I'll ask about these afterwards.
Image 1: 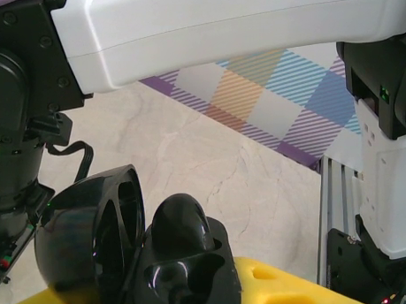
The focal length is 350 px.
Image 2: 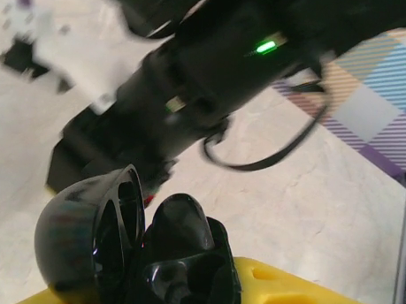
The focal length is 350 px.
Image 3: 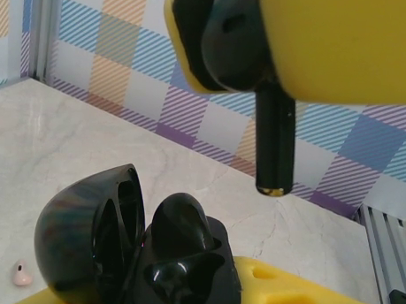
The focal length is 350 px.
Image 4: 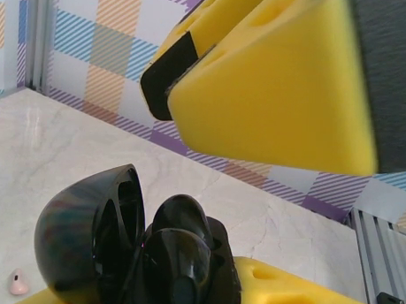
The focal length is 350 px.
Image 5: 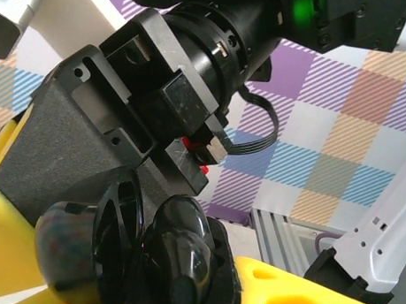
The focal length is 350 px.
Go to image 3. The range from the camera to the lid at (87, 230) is 5 cm.
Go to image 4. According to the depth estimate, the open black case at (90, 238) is 5 cm from the camera.
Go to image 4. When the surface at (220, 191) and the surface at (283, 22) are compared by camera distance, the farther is the surface at (220, 191).
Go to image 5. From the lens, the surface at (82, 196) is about 7 cm away.
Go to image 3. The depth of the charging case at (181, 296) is 6 cm.
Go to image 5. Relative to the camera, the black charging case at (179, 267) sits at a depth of 6 cm.
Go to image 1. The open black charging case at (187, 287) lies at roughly 7 cm from the camera.
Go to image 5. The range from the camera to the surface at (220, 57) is 16 cm.
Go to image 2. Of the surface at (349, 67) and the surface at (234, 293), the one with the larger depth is the surface at (349, 67).
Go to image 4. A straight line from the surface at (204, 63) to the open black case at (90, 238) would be 4 cm long.
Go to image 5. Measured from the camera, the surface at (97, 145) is 11 cm away.
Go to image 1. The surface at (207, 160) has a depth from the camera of 59 cm.
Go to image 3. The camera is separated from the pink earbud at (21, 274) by 33 cm.
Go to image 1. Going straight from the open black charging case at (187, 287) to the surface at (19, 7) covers 15 cm.
